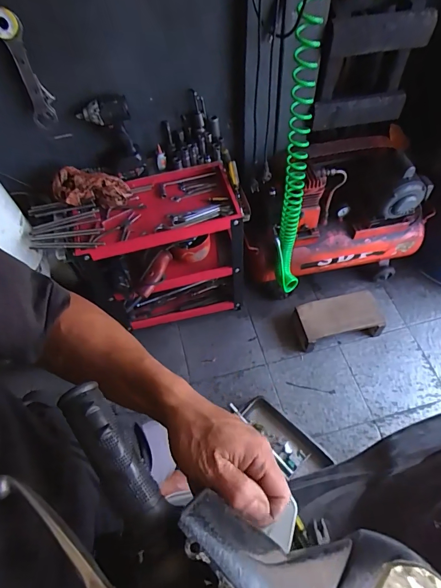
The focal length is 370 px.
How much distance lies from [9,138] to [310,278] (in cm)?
123.9

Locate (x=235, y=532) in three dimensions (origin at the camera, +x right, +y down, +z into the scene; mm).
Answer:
(10, 165, 252)

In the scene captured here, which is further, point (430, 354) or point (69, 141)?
point (430, 354)

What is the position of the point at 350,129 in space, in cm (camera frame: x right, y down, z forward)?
(46.9, -59.3, 131.7)

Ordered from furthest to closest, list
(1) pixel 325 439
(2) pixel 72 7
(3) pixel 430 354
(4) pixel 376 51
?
(3) pixel 430 354, (1) pixel 325 439, (4) pixel 376 51, (2) pixel 72 7

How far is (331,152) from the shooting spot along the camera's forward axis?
1241 millimetres

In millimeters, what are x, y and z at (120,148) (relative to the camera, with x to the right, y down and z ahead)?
(-303, -439, 1101)

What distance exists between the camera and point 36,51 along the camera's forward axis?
1071 mm

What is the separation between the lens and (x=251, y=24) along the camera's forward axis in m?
0.877

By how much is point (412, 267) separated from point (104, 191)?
122.1 centimetres

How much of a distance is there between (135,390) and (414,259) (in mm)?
1433

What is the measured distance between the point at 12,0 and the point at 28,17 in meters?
0.045

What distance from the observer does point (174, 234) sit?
105.0cm

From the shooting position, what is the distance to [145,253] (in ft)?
4.171

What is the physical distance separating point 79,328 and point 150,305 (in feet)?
3.571

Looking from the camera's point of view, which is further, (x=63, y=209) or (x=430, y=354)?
(x=430, y=354)

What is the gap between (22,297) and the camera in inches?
13.30

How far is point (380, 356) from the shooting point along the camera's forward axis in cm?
138.8

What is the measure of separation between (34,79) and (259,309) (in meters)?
1.063

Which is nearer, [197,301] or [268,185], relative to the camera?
[268,185]

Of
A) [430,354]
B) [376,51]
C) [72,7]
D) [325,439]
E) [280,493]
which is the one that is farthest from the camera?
[430,354]

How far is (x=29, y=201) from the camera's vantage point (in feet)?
3.870

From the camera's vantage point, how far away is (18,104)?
960 millimetres
